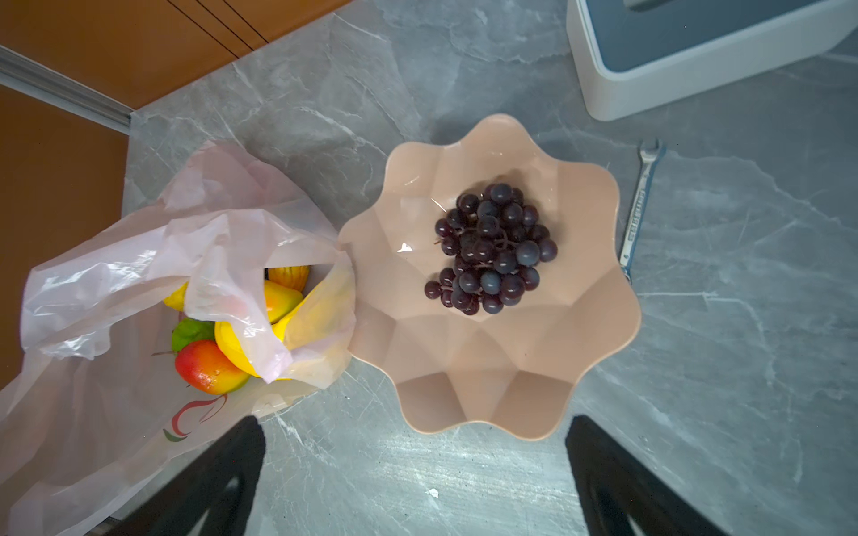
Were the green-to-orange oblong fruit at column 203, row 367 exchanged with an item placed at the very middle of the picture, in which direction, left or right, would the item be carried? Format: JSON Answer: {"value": "left"}
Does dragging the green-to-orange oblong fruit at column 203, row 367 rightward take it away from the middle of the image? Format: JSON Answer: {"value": "no"}
